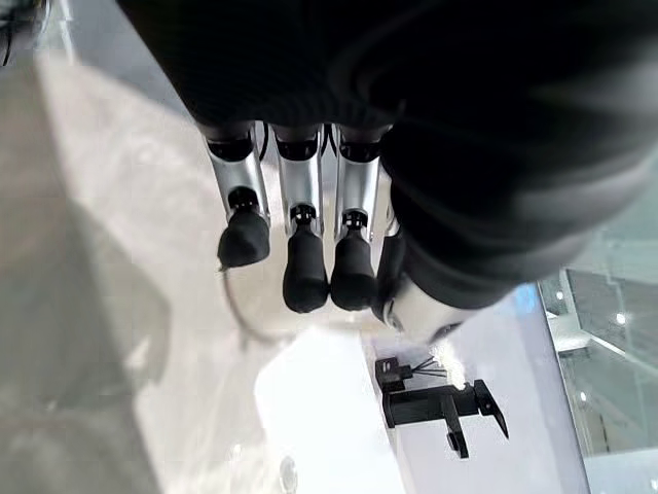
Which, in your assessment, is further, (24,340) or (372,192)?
(24,340)

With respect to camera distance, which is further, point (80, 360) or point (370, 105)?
point (80, 360)

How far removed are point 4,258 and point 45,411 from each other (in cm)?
10.2

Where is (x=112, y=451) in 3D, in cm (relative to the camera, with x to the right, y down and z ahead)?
(-13.7, 11.4, 19.8)

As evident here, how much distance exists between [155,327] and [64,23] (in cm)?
87.7

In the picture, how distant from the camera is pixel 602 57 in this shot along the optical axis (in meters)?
0.043

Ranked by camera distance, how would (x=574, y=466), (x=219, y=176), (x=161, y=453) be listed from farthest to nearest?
(x=574, y=466)
(x=161, y=453)
(x=219, y=176)

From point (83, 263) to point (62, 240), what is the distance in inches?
0.79

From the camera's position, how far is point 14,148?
0.200 meters

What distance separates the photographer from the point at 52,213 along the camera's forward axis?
0.648 feet

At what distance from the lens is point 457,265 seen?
77 mm

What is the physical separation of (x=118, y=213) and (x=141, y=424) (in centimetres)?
12.8

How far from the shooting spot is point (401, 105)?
2.41 inches

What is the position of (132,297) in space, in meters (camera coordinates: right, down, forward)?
(-0.123, 0.020, 0.195)

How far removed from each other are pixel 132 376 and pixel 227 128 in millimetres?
175

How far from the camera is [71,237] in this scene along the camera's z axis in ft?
0.647

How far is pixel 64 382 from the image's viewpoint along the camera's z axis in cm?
20.3

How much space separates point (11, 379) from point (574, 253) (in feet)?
1.032

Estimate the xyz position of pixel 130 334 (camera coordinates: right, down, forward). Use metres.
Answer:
(-0.125, 0.042, 0.195)

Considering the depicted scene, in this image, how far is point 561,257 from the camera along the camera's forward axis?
66 mm

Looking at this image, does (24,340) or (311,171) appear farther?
(24,340)

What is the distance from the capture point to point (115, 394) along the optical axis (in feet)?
0.644

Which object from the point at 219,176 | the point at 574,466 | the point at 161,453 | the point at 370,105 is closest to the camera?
the point at 370,105
